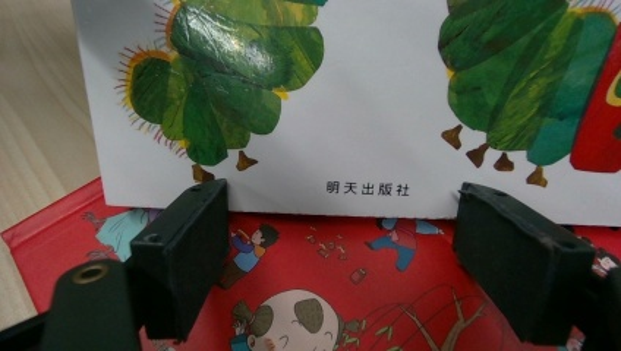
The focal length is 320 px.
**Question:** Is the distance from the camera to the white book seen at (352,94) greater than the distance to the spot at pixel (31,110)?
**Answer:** Nope.

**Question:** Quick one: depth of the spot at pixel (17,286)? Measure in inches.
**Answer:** Approximately 4.1 in.

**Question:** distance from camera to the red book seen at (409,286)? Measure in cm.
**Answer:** Approximately 9.6 cm.

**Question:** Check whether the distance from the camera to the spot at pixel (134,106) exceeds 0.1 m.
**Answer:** Nope.

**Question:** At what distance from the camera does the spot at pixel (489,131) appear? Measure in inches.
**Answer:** Approximately 3.3 in.

